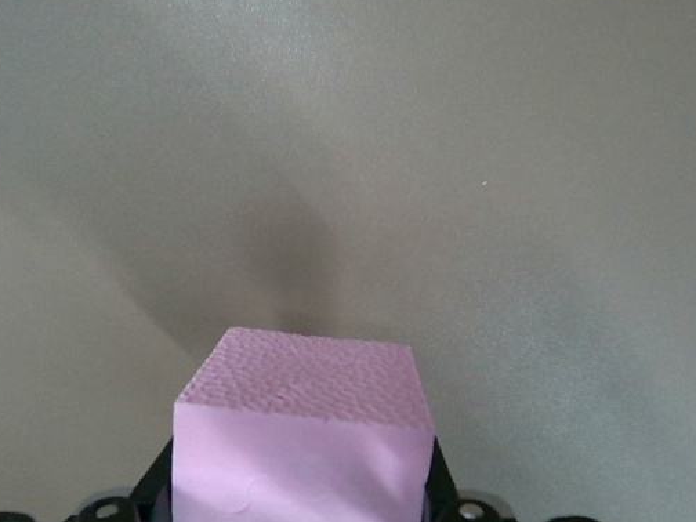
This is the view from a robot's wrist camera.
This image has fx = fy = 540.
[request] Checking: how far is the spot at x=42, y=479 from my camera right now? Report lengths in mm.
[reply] 258
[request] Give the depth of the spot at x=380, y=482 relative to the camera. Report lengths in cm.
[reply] 12.4
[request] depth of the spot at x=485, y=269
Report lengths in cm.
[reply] 23.3
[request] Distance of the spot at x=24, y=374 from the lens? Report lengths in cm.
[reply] 24.6
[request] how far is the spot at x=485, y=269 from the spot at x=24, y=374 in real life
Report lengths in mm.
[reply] 218
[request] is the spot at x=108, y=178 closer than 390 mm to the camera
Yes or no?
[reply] yes
